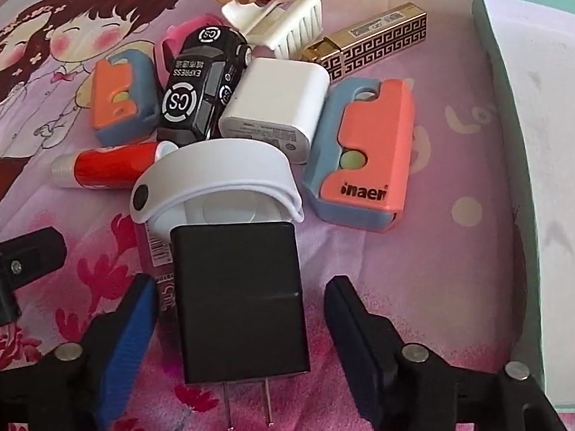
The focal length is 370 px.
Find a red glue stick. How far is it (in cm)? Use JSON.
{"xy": [113, 166], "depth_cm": 16.3}
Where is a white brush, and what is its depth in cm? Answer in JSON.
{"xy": [278, 19], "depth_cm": 18.8}
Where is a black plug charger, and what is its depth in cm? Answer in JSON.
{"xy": [239, 301], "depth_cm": 10.9}
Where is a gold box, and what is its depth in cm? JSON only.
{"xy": [374, 37], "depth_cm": 17.6}
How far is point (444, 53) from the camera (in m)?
0.181
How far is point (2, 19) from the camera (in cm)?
37.6
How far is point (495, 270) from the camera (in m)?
0.116
